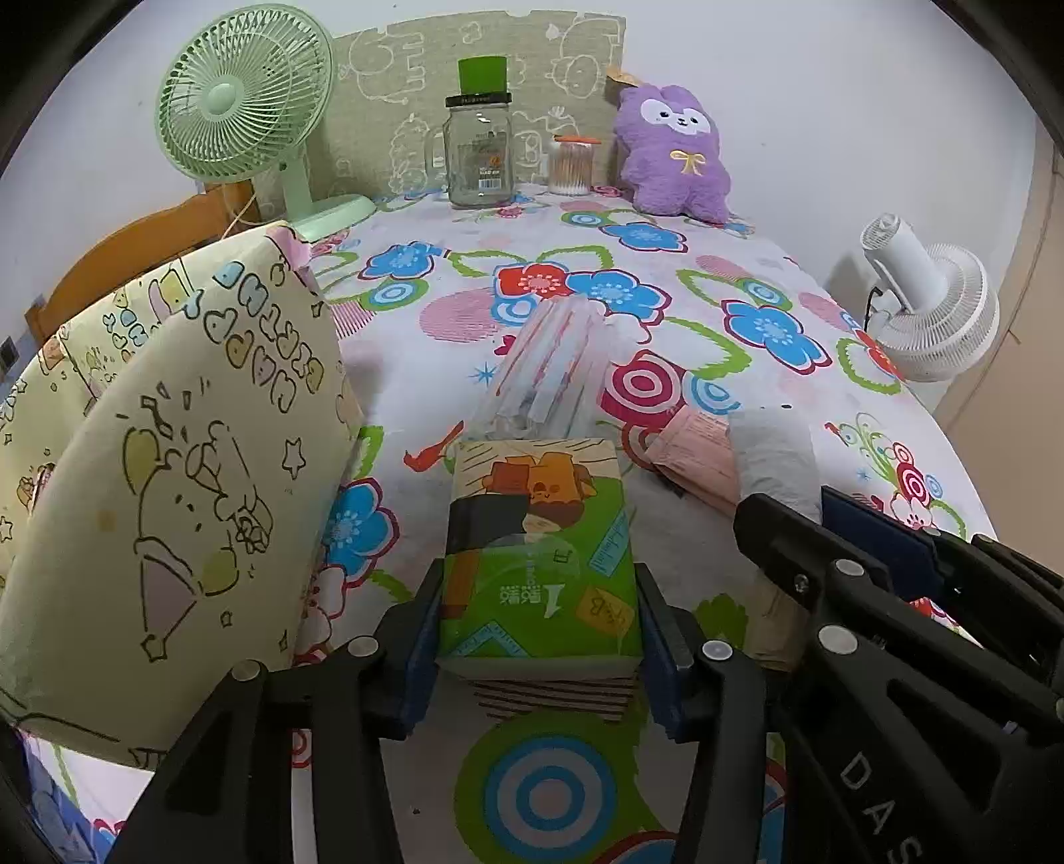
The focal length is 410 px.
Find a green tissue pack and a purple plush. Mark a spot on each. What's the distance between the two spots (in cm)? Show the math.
Green tissue pack: at (537, 565), depth ≈ 10.2 cm
Purple plush: at (673, 169), depth ≈ 34.9 cm
Difference across the image ≈ 38.4 cm
Depth difference = 34.9 − 10.2 = 24.7 cm
Distance = √(difference across the image² + depth difference²) = √(38.4² + 24.7²) = 45.7 cm
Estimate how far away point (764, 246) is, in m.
0.353
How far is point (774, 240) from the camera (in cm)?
52.8
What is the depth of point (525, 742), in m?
0.095
